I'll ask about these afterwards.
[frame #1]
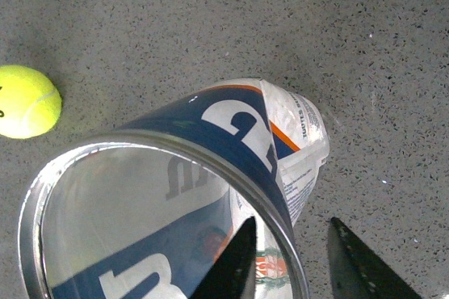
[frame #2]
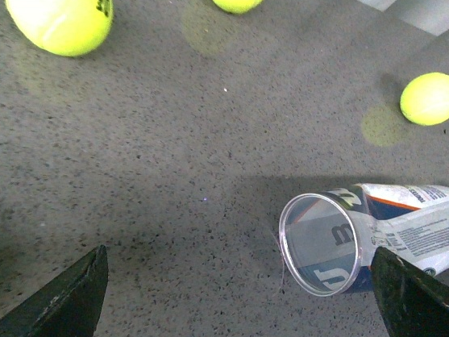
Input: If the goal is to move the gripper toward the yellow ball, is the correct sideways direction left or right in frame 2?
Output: right
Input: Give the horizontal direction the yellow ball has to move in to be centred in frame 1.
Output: right
